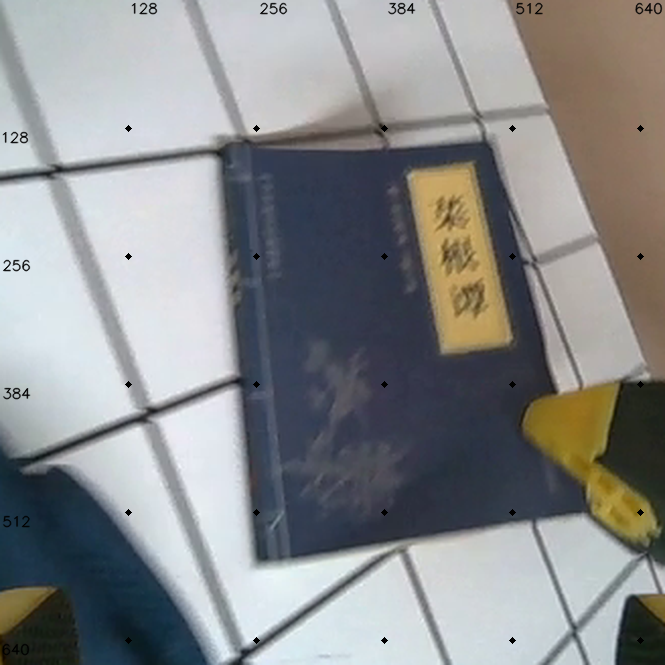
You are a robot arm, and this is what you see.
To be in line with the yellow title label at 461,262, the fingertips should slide 2.1 inches right.
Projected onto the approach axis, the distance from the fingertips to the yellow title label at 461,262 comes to 10.5 inches.
